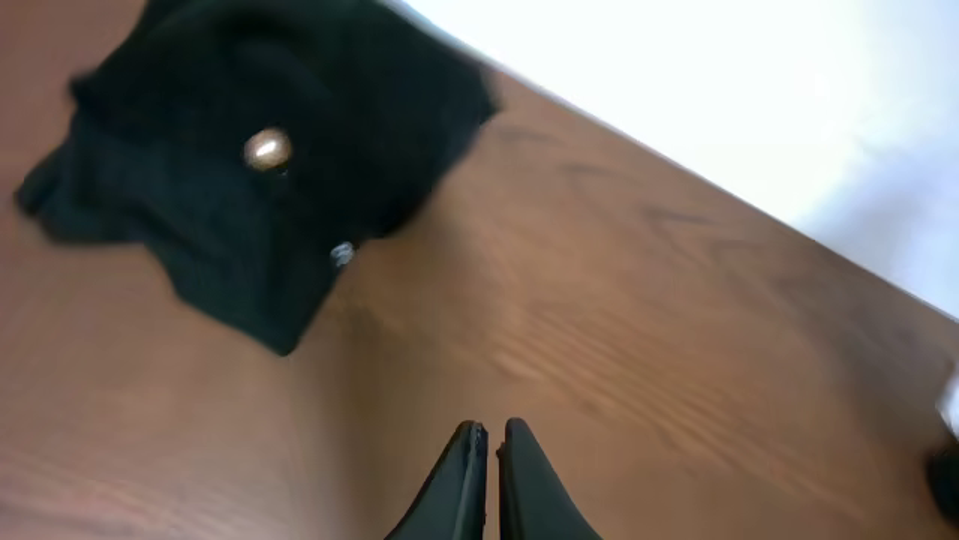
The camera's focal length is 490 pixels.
Q: Cutting the print down the middle and keeping only the right piece, would you still have most of the small round brass-coloured button at <267, 150>?
A: no
Q: Which way, left or right, is the correct direction to pan the camera to centre the black fabric garment at <321, 69>?
A: left
Q: To centre the black fabric garment at <321, 69> in the photo, should the camera be panned right or left?
A: left
